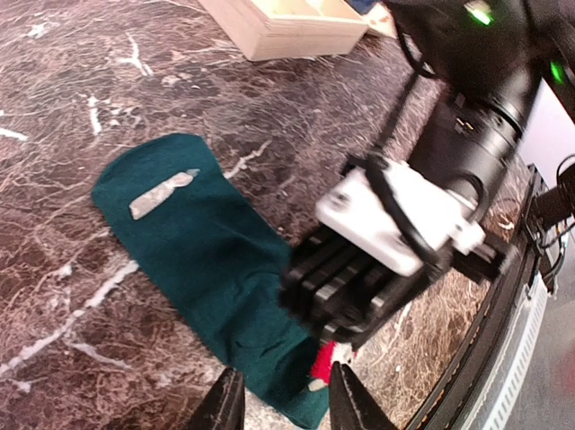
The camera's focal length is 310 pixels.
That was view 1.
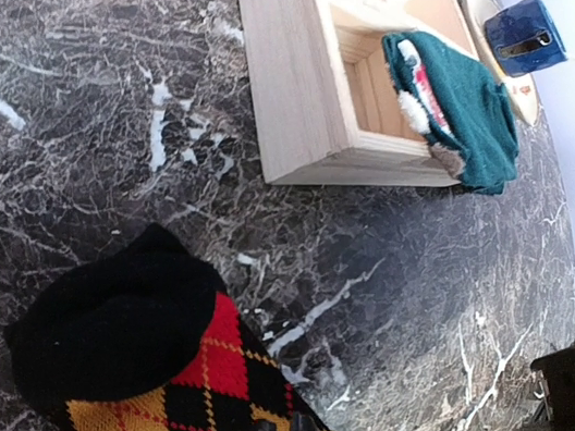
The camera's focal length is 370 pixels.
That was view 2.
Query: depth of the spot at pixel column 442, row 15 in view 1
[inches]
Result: It's 3.2 inches away.
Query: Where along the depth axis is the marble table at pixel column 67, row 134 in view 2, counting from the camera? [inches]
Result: Roughly 4.7 inches from the viewpoint.
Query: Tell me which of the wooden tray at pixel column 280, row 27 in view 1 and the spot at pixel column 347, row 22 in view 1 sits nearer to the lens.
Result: The wooden tray at pixel column 280, row 27 in view 1 sits closer.
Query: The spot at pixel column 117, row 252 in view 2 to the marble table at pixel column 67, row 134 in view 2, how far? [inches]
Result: Approximately 1.9 inches.
